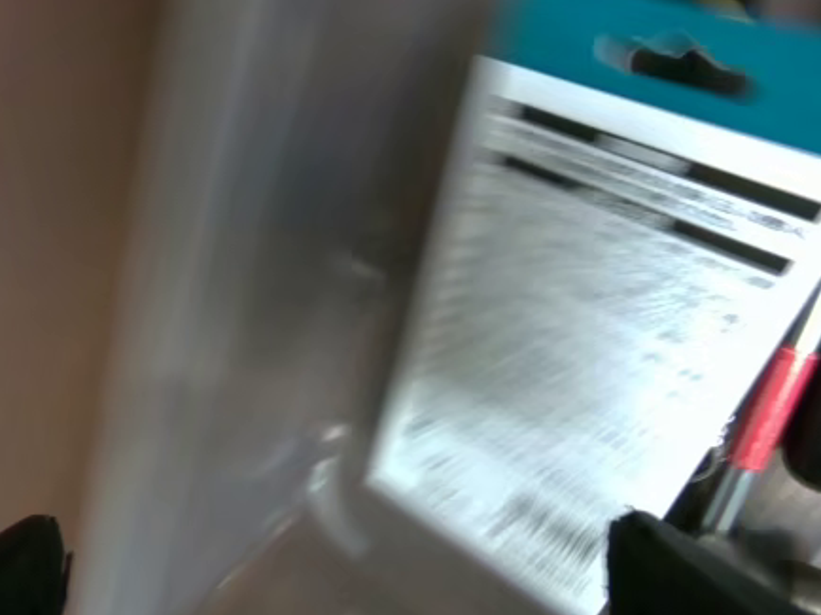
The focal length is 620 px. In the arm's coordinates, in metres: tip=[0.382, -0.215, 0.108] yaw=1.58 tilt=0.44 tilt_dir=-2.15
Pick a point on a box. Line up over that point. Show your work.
Box: pixel (627, 345)
Spot straight below the gripper: (458, 394)
Offset right in the picture ~ 0.039 m
Offset up in the picture ~ 0.022 m
Picture right, in the arm's axes = (cos(yaw), sin(yaw)) = (cos(1.58), sin(1.58)) = (-0.009, 1.000)
Picture up, in the arm's axes = (-sin(yaw), cos(yaw)) = (-1.000, -0.009)
Move = offset right * picture right + offset up * picture up = 0.039 * (-0.009, 1.000) + 0.022 * (-1.000, -0.009) = (-0.022, 0.039) m
Target = tip + move = (0.382, -0.215) + (-0.022, 0.039) = (0.360, -0.176) m
Length of the move = sqrt((-0.022)**2 + 0.039**2) = 0.045 m
Lined up before the move (within 0.02 m)? 0.045 >= 0.02, so no
